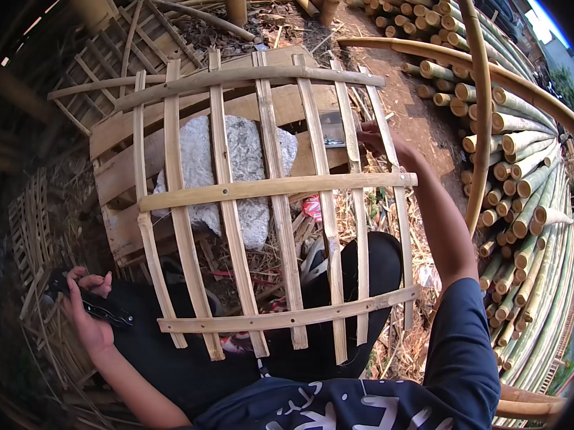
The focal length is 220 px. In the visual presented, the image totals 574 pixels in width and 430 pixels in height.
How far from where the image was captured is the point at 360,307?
0.32 m

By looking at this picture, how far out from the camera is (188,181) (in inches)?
11.88

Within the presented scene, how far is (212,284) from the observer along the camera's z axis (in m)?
0.69

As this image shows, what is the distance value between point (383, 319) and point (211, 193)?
0.37 m

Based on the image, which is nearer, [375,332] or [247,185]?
[247,185]

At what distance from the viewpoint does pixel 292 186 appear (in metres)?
0.31

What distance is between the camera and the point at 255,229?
31.5 centimetres

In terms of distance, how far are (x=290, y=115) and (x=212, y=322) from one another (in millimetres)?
413

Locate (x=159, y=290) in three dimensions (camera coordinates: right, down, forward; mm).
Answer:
(-195, 115, 282)

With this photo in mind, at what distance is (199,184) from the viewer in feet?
1.00

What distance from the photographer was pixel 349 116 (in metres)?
0.34

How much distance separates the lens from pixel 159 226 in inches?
14.02

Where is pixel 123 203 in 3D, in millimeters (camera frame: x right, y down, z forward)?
(-348, -27, 375)

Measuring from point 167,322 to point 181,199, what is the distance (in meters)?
0.19

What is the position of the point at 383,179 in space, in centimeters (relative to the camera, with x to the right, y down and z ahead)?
(15.9, -5.9, 33.4)

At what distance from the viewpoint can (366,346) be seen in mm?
344

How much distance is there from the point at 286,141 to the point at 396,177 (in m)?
0.19

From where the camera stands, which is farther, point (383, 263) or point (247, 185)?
point (383, 263)

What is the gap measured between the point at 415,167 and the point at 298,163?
0.756 ft

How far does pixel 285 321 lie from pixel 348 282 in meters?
0.11
